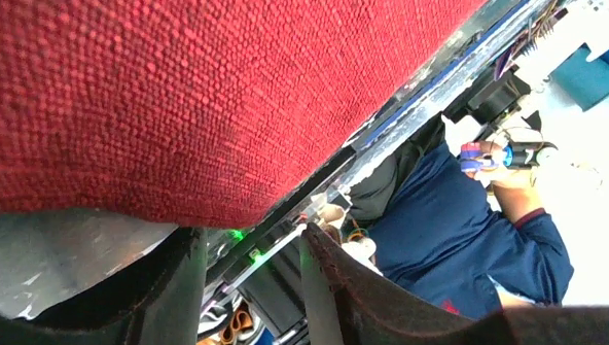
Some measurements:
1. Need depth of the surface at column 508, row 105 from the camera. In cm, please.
~110.4 cm.
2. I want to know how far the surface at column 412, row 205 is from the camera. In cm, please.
~113.7 cm.
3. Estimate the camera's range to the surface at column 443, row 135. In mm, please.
~1239 mm.
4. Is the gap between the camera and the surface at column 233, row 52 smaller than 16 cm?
Yes.
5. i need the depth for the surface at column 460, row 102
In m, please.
~1.112 m.
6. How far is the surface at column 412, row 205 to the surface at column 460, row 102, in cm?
~27.4 cm.
